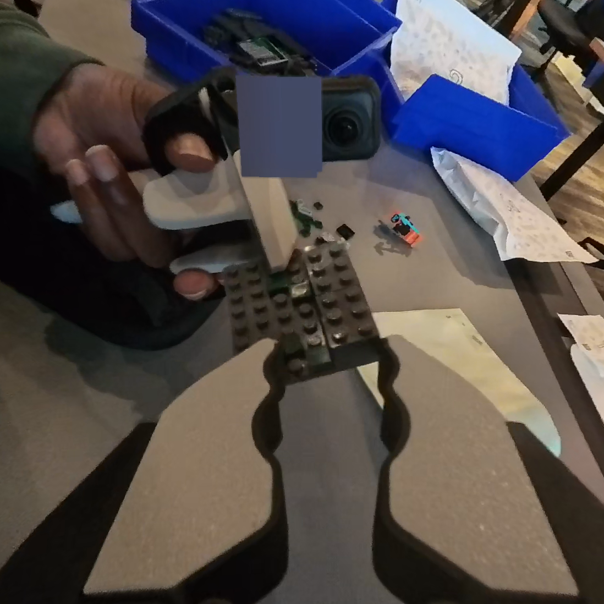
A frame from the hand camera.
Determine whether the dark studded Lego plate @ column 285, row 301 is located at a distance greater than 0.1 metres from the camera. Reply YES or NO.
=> YES.
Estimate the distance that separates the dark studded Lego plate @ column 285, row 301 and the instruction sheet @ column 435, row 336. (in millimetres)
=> 311 millimetres.
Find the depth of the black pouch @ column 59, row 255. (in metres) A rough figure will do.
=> 0.32 metres.
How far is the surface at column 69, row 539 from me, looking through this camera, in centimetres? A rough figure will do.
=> 7 centimetres.
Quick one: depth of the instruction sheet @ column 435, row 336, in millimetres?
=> 441 millimetres.
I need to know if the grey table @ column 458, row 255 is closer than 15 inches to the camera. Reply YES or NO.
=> NO.
